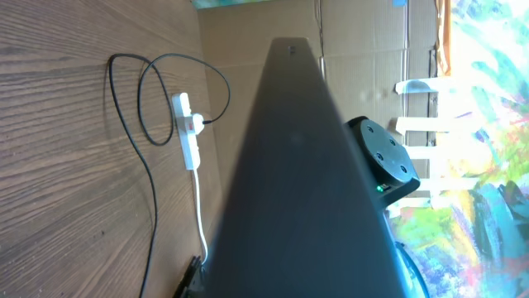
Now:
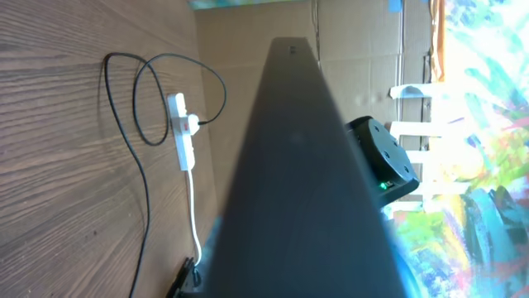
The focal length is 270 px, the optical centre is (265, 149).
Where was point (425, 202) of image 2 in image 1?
[432, 198]
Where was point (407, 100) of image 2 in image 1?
[412, 95]
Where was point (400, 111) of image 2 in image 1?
[406, 106]
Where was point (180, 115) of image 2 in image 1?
[185, 115]
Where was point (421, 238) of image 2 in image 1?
[429, 235]
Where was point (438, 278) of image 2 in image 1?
[447, 274]
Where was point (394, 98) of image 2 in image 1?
[400, 94]
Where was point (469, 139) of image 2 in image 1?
[477, 134]
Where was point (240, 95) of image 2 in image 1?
[244, 94]
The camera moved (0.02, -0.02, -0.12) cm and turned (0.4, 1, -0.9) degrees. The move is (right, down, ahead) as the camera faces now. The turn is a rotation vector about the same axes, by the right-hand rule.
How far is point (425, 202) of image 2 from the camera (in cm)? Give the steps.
In image 1: (432, 198)
Lens distortion: small
Without the rotation = (432, 198) rotated by (-0.4, -1, 0.9) degrees = (425, 202)
Shift in x = 425 - 425 = 0 px, too small to triangulate
Estimated depth ~ 109.7 cm
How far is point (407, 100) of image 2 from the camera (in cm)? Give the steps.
In image 1: (412, 95)
Lens distortion: small
Without the rotation = (412, 95) rotated by (-0.4, -1, 0.9) degrees = (407, 100)
Shift in x = 407 - 407 = 0 px, too small to triangulate
Estimated depth ~ 101.3 cm
